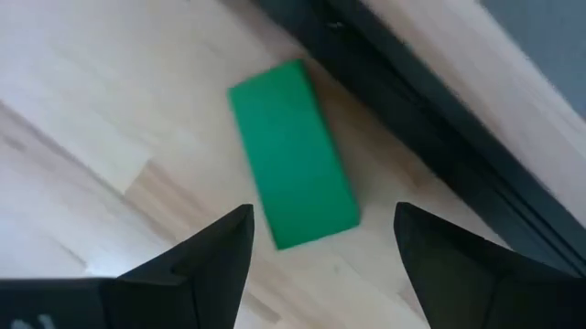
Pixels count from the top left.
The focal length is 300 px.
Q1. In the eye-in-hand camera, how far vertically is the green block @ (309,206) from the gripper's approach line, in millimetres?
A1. Up by 9 millimetres

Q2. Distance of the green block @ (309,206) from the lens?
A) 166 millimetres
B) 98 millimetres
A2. B) 98 millimetres

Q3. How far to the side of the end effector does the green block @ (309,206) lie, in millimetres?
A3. Left by 6 millimetres

